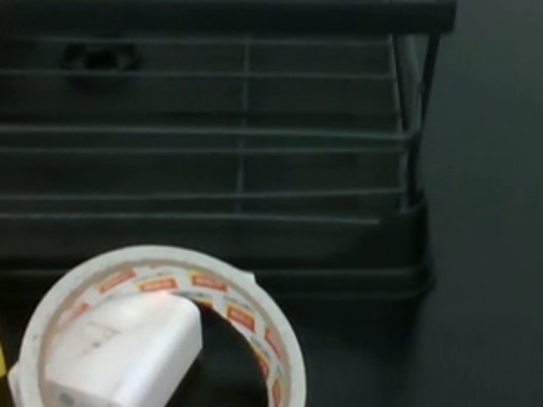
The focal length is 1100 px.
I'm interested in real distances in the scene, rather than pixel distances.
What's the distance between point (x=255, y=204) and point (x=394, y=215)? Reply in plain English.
Estimated: 6.6 cm.
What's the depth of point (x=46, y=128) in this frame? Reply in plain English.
Point (x=46, y=128) sits about 50.4 cm away.
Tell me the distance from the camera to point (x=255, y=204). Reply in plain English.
Estimated at 48.3 cm.
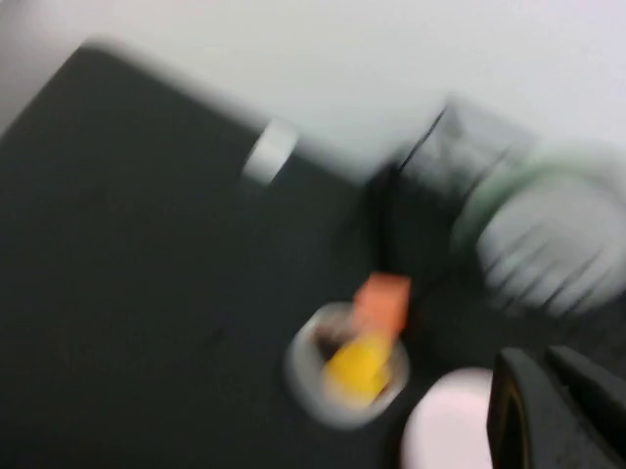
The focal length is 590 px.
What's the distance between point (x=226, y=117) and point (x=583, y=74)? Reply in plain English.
Estimated: 40.3 cm.
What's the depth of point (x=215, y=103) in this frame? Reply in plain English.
Point (x=215, y=103) sits about 68.6 cm away.
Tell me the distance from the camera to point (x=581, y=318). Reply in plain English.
Estimated at 74.4 cm.
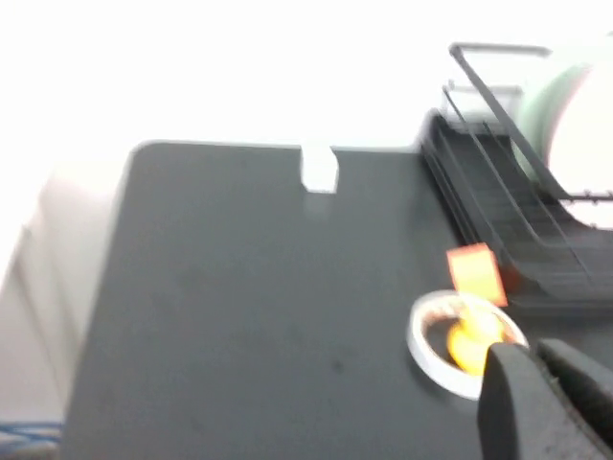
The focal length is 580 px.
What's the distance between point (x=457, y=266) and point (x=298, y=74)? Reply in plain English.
Estimated: 31.4 cm.
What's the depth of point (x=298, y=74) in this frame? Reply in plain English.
Point (x=298, y=74) sits about 71.0 cm away.
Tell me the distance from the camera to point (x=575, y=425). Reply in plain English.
Estimated at 8.1 cm.
